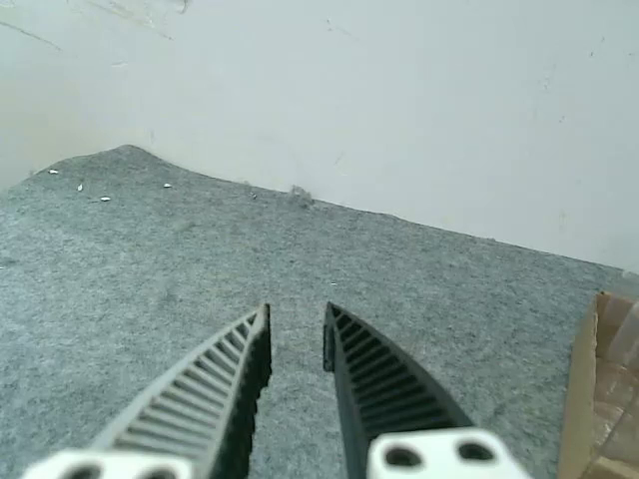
Prompt: Compare the depth of point 444,82 and point 187,433. Which is farther?
Response: Point 444,82

Prompt: I'm wondering how far point 267,73 is from point 187,433.
Response: 470 mm

Prompt: Compute the depth of point 634,353 in camera coordinates.
Response: 340 mm

Prompt: Tell me how far into the scene point 466,227 sits, measured from the camera.
Response: 525 mm

Prompt: From where this photo was taken, how far away is point 267,73?
Response: 494 mm

Prompt: Compute the depth of point 603,245 in camera coordinates.
Response: 490 mm

Prompt: Find the distance between point 349,232 and the camera.
Response: 475 mm

